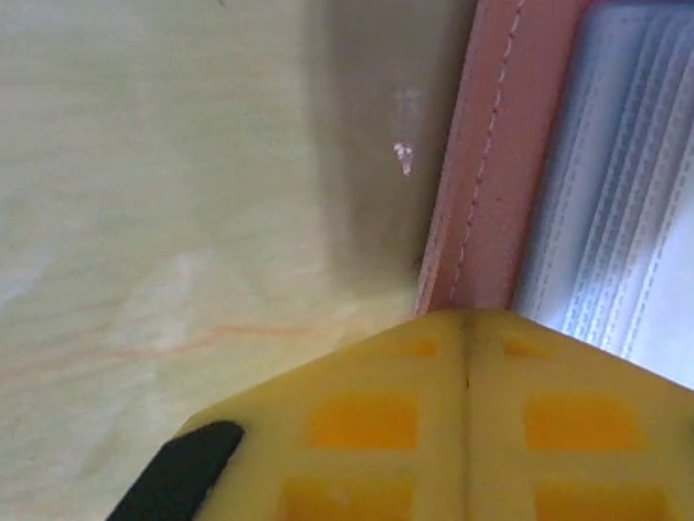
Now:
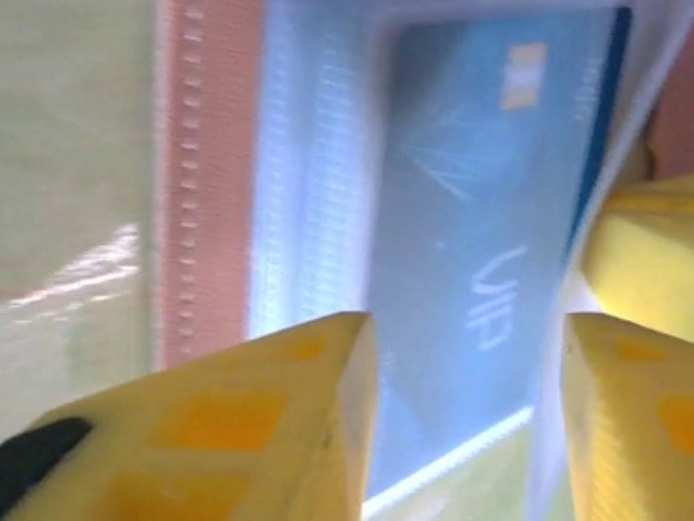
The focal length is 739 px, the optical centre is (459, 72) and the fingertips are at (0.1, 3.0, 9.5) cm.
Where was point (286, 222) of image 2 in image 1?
[562, 266]
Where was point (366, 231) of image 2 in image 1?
[639, 281]
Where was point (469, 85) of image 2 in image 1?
out of view
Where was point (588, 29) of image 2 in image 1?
out of view
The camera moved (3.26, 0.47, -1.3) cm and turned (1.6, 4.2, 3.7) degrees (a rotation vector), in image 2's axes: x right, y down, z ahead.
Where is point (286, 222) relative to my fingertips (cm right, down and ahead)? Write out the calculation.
Same point in image 1: (562, 266)
Lens distortion: small
Without the rotation = (562, 266) rotated by (-1.6, -4.2, -3.7) degrees = (521, 281)
Parallax in x = 521 − 286 = 235 px
Pixels from centre = 521 − 459 = 62 px
Depth = (focal length × move right − pixels from centre × move ahead) / parallax = (739 × 3.26 − 62 × (-1.3)) / 235 = (2409.14 − (-80.6)) / 235 = 2489.74 / 235 = 10.6 cm
Right of the camera = (x − centre x) × depth / focal length = (286 − 459) × 10.6 / 739 = -2.5 cm
Down from the camera = (y − centre y) × depth / focal length = (222 − 72) × 10.6 / 739 = 2.2 cm
Offset = (right, down, depth) − fingertips = (-2.5, 2.2, 10.6) − (0.1, 3.0, 9.5) = (-2.6, -0.8, 1.1) cm
Would closing now pinch that exact spot? maybe
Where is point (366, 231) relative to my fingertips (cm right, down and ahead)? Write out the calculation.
Same point in image 1: (639, 281)
Lens distortion: small
Without the rotation = (639, 281) rotated by (-1.6, -4.2, -3.7) degrees = (597, 290)
Parallax in x = 597 − 366 = 231 px
Pixels from centre = 597 − 459 = 138 px
Depth = (focal length × move right − pixels from centre × move ahead) / parallax = (739 × 3.26 − 138 × (-1.3)) / 231 = (2409.14 − (-179.4)) / 231 = 2588.54 / 231 = 11.2 cm
Right of the camera = (x − centre x) × depth / focal length = (366 − 459) × 11.2 / 739 = -1.4 cm
Down from the camera = (y − centre y) × depth / focal length = (231 − 72) × 11.2 / 739 = 2.4 cm
Offset = (right, down, depth) − fingertips = (-1.4, 2.4, 11.2) − (0.1, 3.0, 9.5) = (-1.5, -0.6, 1.7) cm
Would closing now pinch that exact spot? no
